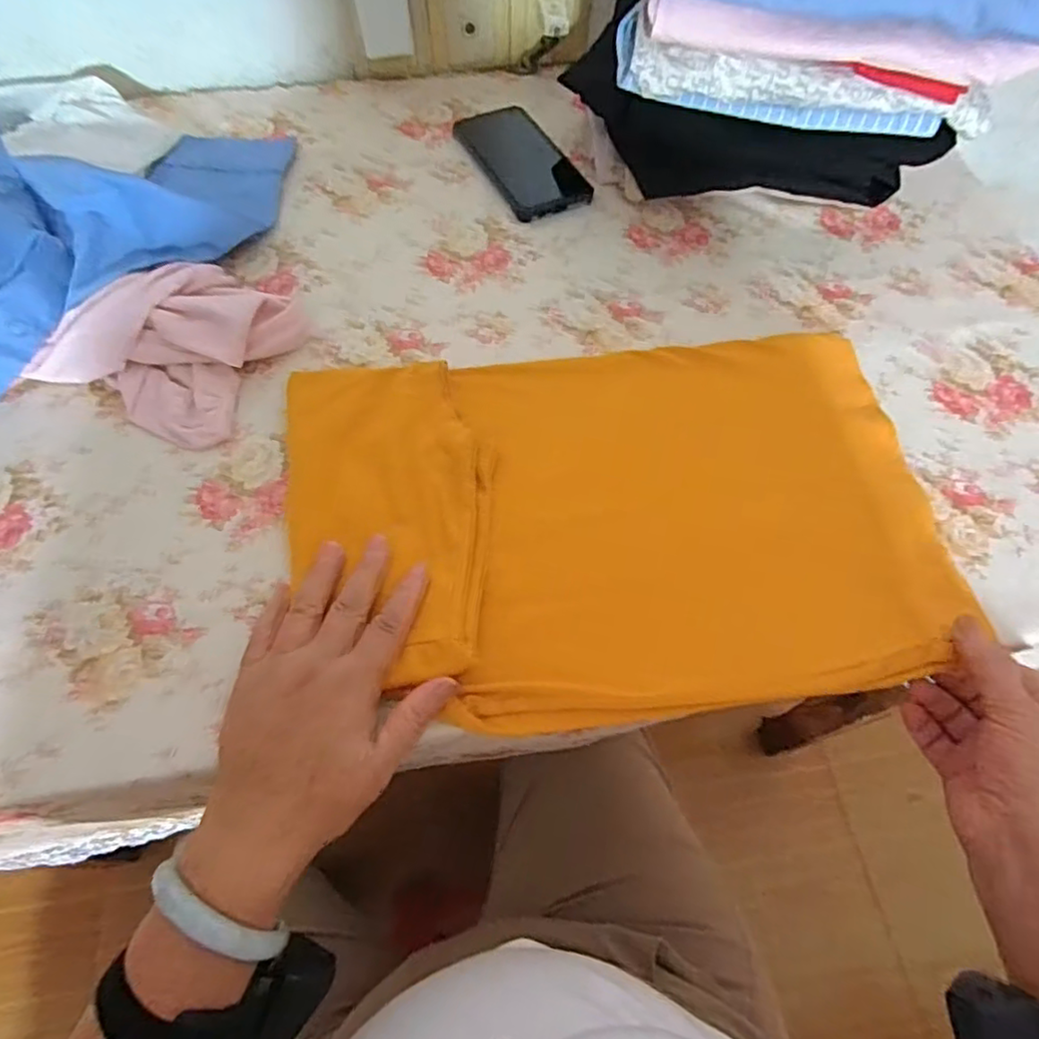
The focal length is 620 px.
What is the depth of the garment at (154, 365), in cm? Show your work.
Edge pixels: (37, 352), (230, 436)
Actual size ≈ 16.1 cm
Apparent size = √((230 - 37)² + (436 - 352)²) = 210 px
Depth = focal length × actual size / apparent size = 620 × 16.1 / 210 = 47.5 cm
